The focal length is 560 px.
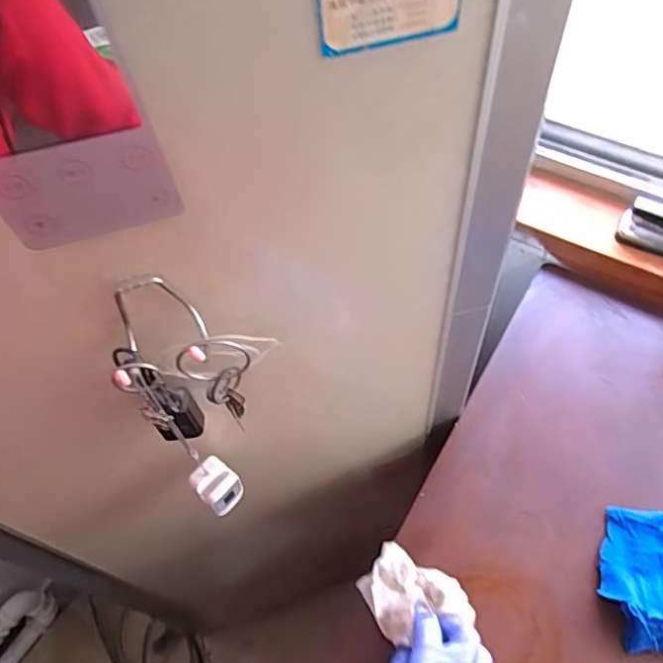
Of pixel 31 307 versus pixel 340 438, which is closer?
pixel 31 307

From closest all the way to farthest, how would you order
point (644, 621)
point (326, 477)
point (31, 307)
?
point (31, 307)
point (644, 621)
point (326, 477)

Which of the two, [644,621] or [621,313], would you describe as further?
[621,313]

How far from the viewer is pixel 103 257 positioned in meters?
0.305

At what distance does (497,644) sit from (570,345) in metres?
0.359

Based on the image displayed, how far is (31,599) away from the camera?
1.048 m

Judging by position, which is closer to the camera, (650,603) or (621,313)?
(650,603)

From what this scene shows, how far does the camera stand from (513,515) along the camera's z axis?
1.982 feet

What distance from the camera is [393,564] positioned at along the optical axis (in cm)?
56.3

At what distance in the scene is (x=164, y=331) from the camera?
0.367 m

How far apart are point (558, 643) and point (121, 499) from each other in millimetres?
438

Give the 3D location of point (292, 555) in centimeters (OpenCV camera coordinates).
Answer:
(-5.7, 34.4, 89.5)

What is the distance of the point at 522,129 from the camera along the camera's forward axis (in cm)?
31.8

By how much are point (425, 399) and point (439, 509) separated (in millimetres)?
121

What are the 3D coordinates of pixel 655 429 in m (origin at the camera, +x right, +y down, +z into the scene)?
(0.380, 0.114, 0.643)

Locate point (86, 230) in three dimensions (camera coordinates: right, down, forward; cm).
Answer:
(-12.0, -5.0, 28.5)

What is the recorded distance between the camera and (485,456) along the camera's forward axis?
2.083 feet

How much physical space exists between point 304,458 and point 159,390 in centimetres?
29.2

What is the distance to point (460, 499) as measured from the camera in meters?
0.611

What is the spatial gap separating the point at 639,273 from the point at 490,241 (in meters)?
0.431

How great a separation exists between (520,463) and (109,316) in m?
0.478

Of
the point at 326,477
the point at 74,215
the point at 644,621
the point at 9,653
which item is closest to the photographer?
the point at 74,215

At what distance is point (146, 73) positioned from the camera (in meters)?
0.270
